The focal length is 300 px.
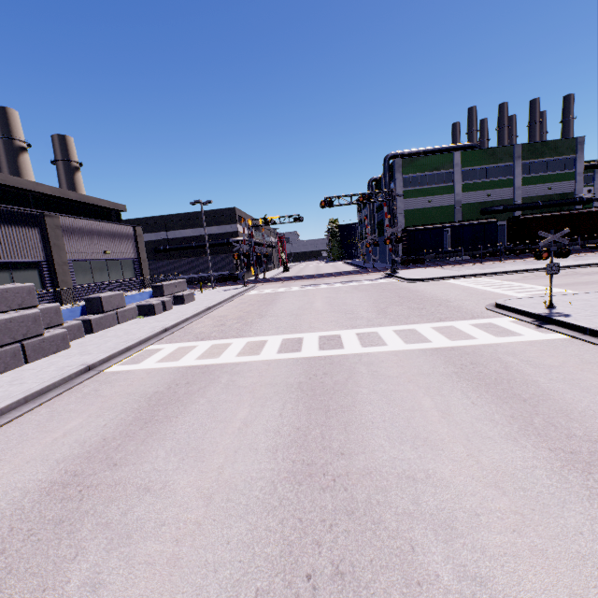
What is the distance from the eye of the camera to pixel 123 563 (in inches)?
128

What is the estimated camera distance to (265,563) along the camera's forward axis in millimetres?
3113

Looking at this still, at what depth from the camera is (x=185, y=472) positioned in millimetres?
4621

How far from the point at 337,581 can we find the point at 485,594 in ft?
4.28

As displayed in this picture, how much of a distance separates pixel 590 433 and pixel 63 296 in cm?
2120

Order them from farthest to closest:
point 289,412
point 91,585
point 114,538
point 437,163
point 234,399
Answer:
point 437,163
point 234,399
point 289,412
point 114,538
point 91,585

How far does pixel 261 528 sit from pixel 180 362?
7433 mm

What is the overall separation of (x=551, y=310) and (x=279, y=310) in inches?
495

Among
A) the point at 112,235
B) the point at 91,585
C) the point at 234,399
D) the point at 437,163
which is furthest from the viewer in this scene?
the point at 437,163

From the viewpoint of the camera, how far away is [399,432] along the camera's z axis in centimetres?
510

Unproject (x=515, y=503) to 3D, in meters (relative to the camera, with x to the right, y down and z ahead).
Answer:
(2.56, 2.41, 3.53)

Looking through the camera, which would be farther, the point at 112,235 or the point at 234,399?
the point at 112,235

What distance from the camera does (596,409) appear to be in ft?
17.0

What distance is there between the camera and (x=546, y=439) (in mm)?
4559

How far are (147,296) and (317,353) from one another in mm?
17002

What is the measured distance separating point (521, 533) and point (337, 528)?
1.94 meters

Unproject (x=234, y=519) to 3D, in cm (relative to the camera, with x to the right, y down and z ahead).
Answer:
(-79, 272, 369)

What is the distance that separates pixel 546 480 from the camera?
12.5 ft

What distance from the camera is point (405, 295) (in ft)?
62.1

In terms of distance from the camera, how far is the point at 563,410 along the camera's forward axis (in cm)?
525

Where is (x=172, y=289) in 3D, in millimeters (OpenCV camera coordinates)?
(-10004, -775, 23625)

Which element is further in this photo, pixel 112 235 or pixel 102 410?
pixel 112 235

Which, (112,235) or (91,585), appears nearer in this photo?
(91,585)
